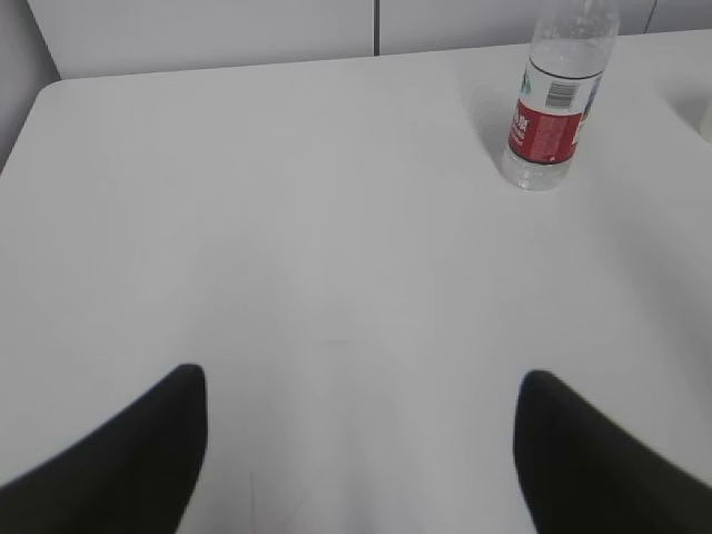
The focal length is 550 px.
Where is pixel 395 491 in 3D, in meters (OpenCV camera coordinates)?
(0.024, 0.146, 0.331)

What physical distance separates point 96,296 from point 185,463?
0.369m

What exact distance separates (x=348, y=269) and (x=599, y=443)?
364mm

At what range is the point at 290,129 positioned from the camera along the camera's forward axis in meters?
0.585

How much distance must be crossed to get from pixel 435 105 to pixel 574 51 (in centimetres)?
21.0

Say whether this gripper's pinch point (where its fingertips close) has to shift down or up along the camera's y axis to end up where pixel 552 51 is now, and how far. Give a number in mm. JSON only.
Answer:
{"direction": "up", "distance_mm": 186}

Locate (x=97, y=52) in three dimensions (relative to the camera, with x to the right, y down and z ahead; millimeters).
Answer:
(-316, -239, 676)

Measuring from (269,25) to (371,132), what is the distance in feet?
0.732

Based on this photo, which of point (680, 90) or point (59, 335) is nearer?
point (59, 335)

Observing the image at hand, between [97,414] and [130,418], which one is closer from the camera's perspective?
[130,418]

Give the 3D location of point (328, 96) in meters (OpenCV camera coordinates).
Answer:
(-0.031, -0.174, 0.628)

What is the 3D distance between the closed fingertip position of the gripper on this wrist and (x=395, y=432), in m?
0.251

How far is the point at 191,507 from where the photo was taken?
32.7 cm

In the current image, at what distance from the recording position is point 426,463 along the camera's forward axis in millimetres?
341

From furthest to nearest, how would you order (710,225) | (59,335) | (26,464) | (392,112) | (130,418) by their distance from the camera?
(392,112), (710,225), (59,335), (26,464), (130,418)

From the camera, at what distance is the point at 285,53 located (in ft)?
2.344

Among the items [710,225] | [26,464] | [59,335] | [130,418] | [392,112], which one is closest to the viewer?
[130,418]

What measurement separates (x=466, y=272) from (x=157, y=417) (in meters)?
0.374

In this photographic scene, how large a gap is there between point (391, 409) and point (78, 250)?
29.7cm

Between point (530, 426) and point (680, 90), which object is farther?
point (680, 90)

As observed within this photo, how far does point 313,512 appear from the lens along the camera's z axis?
32.4cm

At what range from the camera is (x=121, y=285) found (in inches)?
17.36

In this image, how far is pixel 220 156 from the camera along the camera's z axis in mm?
555

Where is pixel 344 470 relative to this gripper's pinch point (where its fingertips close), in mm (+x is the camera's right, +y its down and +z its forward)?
(-10, 102, 220)

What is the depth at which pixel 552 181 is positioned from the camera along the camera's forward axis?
50.7 centimetres

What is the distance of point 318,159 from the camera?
550mm

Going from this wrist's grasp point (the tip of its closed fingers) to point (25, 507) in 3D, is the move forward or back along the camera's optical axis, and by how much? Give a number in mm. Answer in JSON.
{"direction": "back", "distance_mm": 51}
